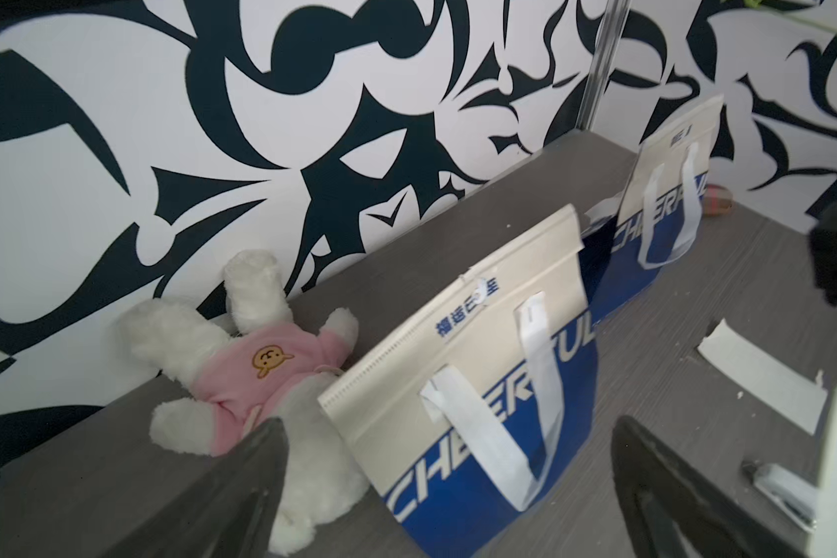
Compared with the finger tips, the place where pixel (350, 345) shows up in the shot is higher.
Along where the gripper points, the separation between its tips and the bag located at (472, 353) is 10.4 centimetres.
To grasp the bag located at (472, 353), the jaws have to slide right.
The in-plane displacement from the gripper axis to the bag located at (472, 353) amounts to 2.0 centimetres right and 6.8 centimetres down.
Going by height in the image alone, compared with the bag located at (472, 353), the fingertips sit lower.
